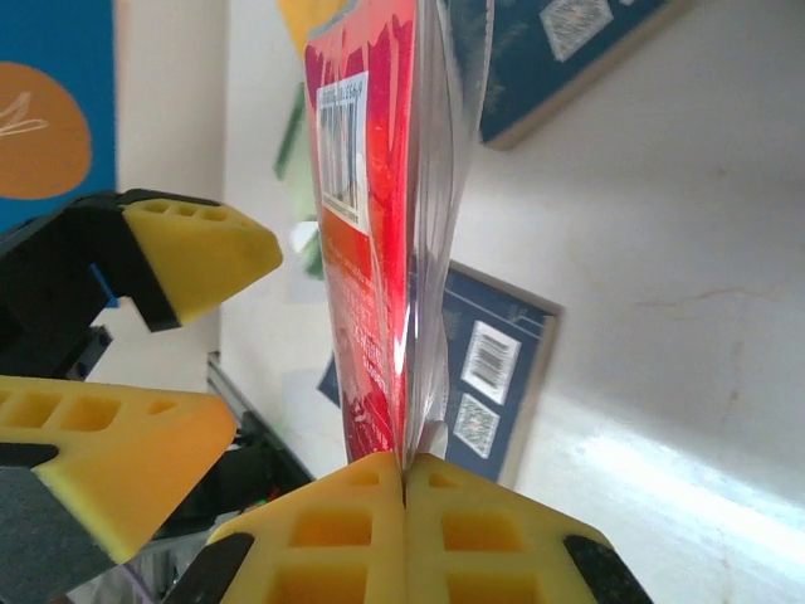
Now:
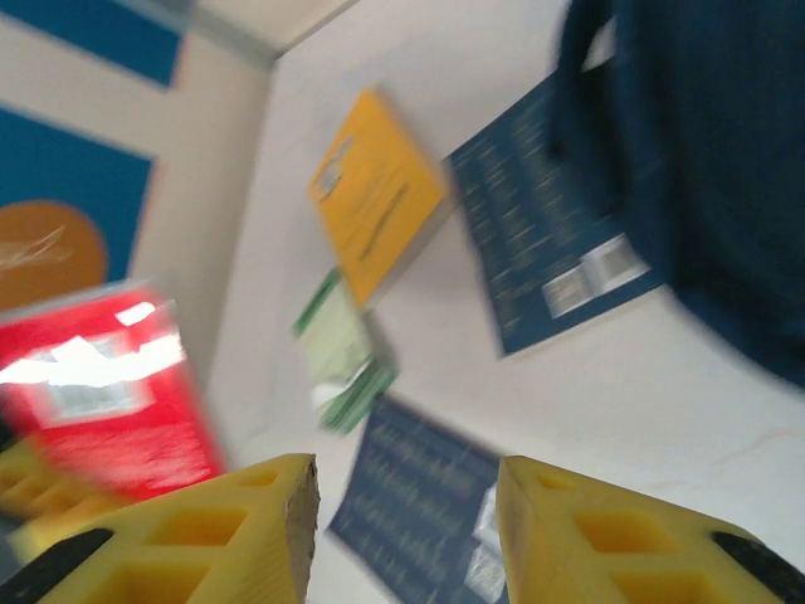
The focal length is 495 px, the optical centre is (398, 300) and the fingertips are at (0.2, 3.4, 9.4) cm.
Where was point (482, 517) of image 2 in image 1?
[471, 357]
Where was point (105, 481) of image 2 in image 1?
out of view
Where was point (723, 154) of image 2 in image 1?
out of view
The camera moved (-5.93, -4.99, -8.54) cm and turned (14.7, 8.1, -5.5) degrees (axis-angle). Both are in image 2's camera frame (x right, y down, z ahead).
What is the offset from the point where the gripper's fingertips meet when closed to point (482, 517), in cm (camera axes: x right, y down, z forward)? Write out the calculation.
Same point in image 1: (471, 357)
Lens distortion: small
With the camera's turn undone = (471, 357) rotated by (-14.7, -8.1, 5.5) degrees = (390, 495)
Shift in x = 390 - 482 = -92 px
Pixels from centre = 390 - 398 = -8 px
Depth = (focal length * move right - pixels from centre * move ahead) / shift = (495 * (-5.93) - (-8) * (-8.54)) / (-92) = (-2935.35 - 68.32) / (-92) = -3003.67 / (-92) = 32.6 cm
Right of the camera ≈ 5.6 cm
Down from the camera ≈ 14.5 cm
From the fingertips = (right, down, depth) - fingertips = (5.6, 14.5, 32.6) - (0.2, 3.4, 9.4) = (5.4, 11.1, 23.2) cm
Between the fingers? no
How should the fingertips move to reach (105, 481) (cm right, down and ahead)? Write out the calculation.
Same point in image 1: out of view, so can't triangulate
Depth by eye ≈ 17.9 cm
Right of the camera ≈ -10.8 cm
Down from the camera ≈ 6.6 cm
From the fingertips = (right, down, depth) - fingertips = (-10.8, 6.6, 17.9) - (0.2, 3.4, 9.4) = (-11.0, 3.2, 8.5) cm
Between the fingers? no
